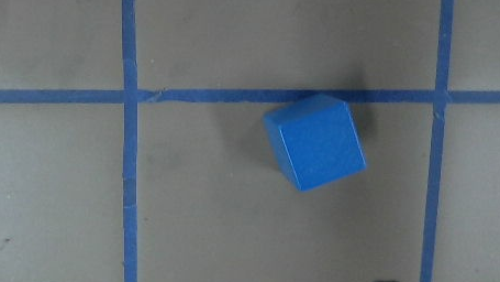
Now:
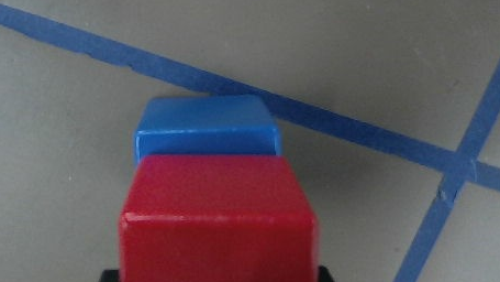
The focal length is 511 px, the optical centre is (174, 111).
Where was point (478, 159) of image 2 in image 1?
[448, 89]
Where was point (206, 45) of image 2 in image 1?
[284, 76]
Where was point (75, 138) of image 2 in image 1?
[228, 150]
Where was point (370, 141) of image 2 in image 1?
[388, 98]
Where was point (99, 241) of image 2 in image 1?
[257, 206]
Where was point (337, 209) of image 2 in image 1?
[384, 142]
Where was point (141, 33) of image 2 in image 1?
[248, 81]
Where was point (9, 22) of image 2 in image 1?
[176, 97]
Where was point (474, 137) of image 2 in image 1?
[441, 78]
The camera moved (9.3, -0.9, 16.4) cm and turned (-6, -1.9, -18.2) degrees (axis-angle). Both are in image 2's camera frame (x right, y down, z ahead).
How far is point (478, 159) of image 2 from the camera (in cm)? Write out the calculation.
Match in image 1: (448, 89)
Lens distortion: small
Corrected for the turn = (448, 89) rotated by (6, 1.9, 18.2) degrees = (472, 127)
Disparity in y = 127 − 159 = -32 px
Pixels from centre = 127 − 111 = 16 px
Depth = (focal length × move down − pixels from centre × move ahead) ÷ disparity = (511 × (-0.9) − 16 × 16.4) ÷ (-32) = (-459.9 − 262.4) ÷ (-32) = -722.3 ÷ (-32) = 22.6 cm
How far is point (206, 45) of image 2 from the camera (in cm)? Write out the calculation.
Match in image 1: (284, 76)
Lens distortion: small
Corrected for the turn = (284, 76) rotated by (6, 1.9, 18.2) degrees = (317, 62)
Disparity in x = 317 − 206 = 111 px
Pixels from centre = 317 − 174 = 143 px
Depth = (focal length × move right − pixels from centre × move ahead) ÷ disparity = (511 × 9.3 − 143 × 16.4) ÷ 111 = (4752.3 − 2345.2) ÷ 111 = 2407.1 ÷ 111 = 21.7 cm
